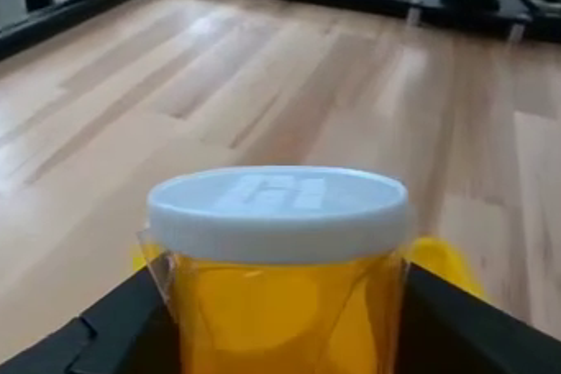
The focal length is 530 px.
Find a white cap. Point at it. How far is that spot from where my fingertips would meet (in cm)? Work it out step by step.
Where the fingertips would meet: pixel (290, 283), depth ≈ 11.0 cm
White cap: pixel (240, 215), depth ≈ 8.1 cm
Ahead = object depth - fingertip depth = 8.1 - 11.0 = -2.9 cm
Right of the fingertips ≈ -1.0 cm
Down from the fingertips ≈ -1.5 cm
Total distance = √(ahead² + right² + down²) = √((-2.9)² + (-1.0)² + (-1.5)²) = 3.4 cm
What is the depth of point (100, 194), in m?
0.308
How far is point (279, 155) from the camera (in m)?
0.353
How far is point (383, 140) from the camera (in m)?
0.376
